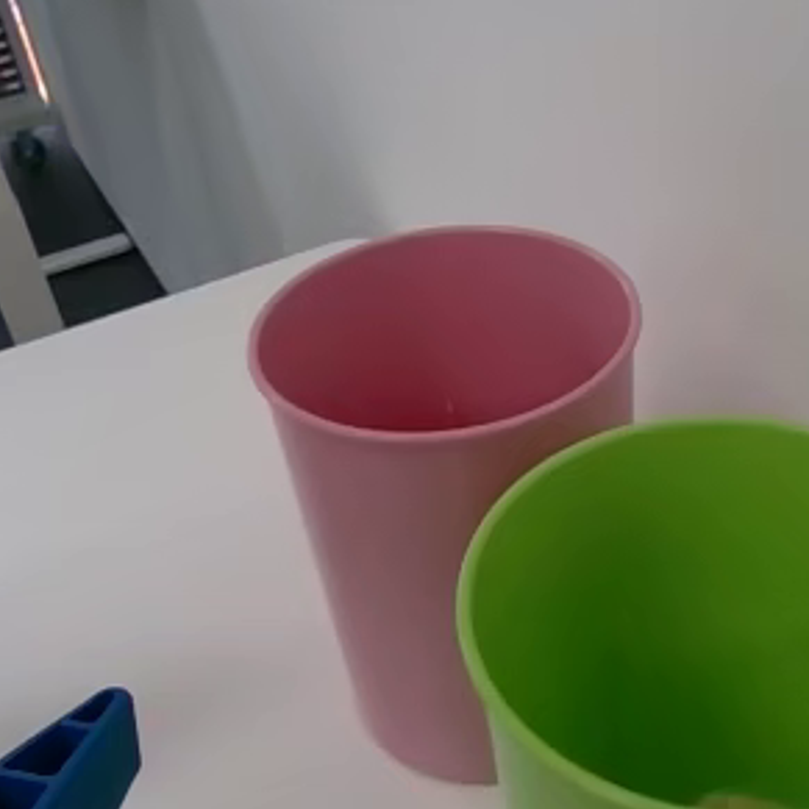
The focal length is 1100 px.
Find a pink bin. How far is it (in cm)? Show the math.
Pixel: (396, 401)
Endpoints: (340, 639), (496, 229)
Size in the image = sqrt((496 - 340)^2 + (639 - 229)^2) = 439 px
Actual size ≈ 20.7 cm
Distance from the camera = focal length * actual size / size in the image = 1100 * 20.7 / 439 = 51.9 cm
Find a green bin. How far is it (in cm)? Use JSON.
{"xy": [621, 635], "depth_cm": 43.6}
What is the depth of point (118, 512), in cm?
71.0
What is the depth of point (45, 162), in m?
3.169
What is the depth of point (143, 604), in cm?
64.0
